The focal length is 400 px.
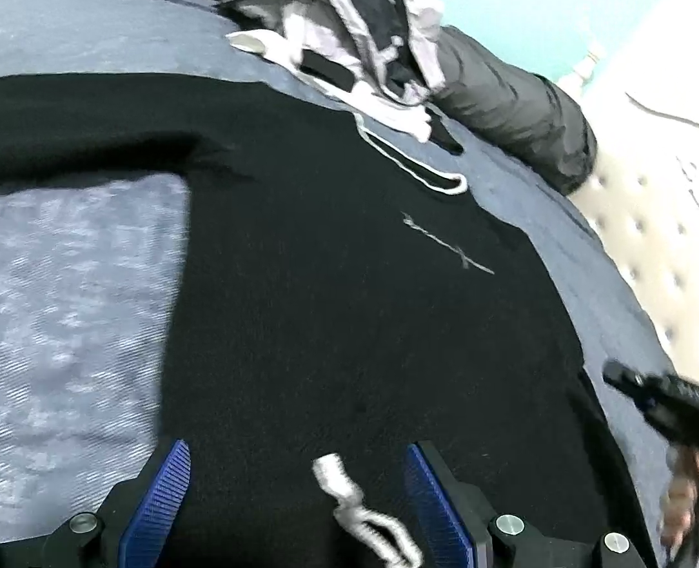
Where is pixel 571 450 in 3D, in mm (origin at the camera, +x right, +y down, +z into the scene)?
(191, 129, 275)

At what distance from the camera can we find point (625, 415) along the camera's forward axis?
431 millimetres

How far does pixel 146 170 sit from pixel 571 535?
0.372m

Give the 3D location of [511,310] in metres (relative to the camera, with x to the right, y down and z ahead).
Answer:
(0.155, 0.021, 0.357)

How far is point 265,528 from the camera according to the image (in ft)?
0.404

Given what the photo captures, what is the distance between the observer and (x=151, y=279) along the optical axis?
16.9cm

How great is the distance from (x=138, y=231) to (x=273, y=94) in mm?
228

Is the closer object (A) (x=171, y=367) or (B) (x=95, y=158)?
(A) (x=171, y=367)

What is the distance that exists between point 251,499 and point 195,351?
6.5 cm

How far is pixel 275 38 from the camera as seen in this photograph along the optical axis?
0.494m

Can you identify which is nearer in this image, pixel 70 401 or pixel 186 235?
pixel 70 401

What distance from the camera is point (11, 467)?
88 mm

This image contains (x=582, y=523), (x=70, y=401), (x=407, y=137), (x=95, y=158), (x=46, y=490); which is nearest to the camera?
(x=46, y=490)

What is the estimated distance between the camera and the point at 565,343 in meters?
0.393

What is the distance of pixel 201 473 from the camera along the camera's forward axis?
125 millimetres

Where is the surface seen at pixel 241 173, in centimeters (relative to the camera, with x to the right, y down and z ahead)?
(-6.3, -6.9, 22.9)

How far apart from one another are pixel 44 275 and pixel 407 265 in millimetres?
231

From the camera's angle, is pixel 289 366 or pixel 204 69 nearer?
pixel 289 366

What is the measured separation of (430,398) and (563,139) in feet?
3.533

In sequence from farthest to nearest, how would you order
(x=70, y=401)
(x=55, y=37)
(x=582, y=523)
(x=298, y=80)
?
(x=298, y=80)
(x=55, y=37)
(x=582, y=523)
(x=70, y=401)

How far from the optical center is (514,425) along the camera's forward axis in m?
0.245

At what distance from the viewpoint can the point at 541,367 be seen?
32.3 cm

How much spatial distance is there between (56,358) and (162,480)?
82 mm
